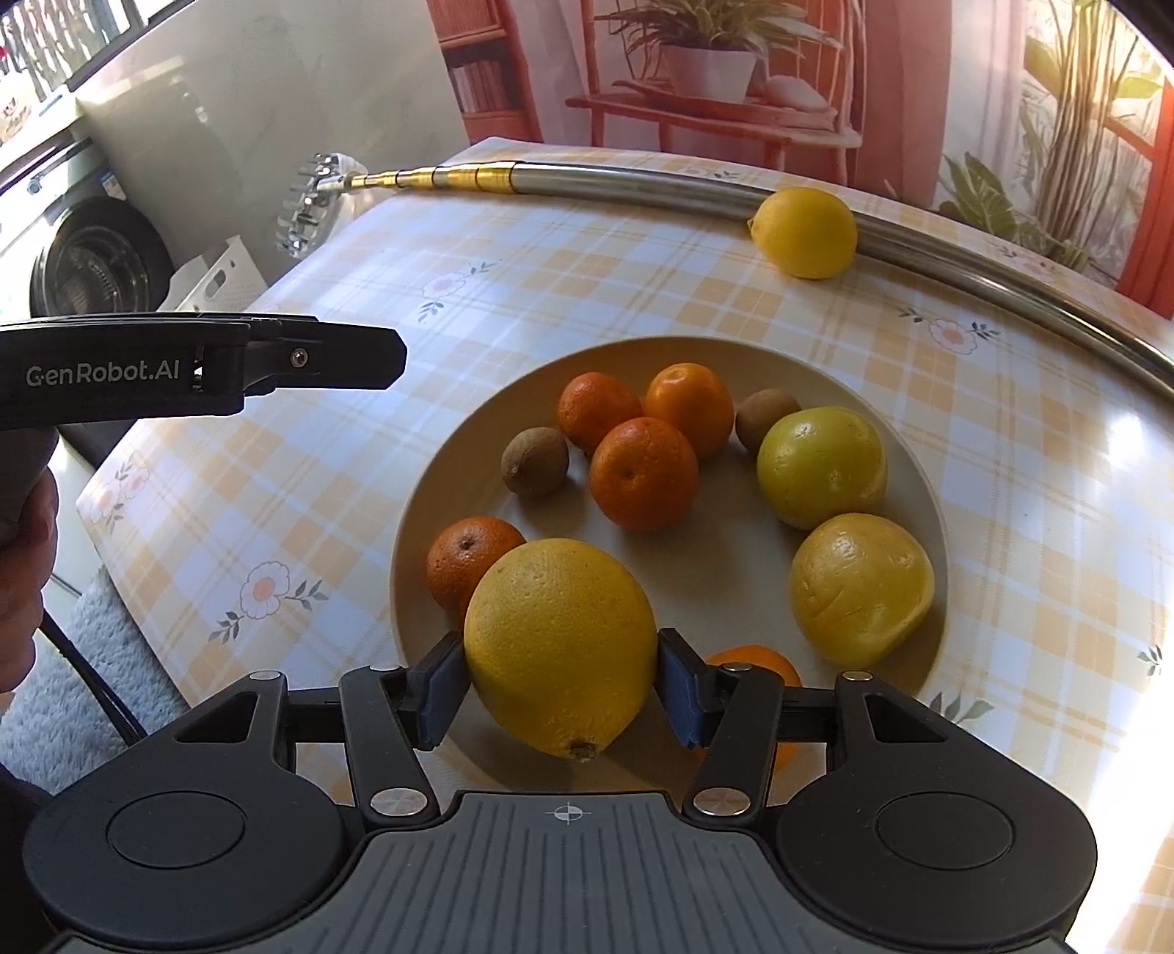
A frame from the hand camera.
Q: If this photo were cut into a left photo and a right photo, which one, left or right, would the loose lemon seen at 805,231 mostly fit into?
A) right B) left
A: A
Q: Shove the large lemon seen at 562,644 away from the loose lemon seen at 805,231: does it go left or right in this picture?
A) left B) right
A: A
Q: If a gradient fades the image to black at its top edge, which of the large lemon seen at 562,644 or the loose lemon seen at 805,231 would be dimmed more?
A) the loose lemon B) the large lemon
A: A
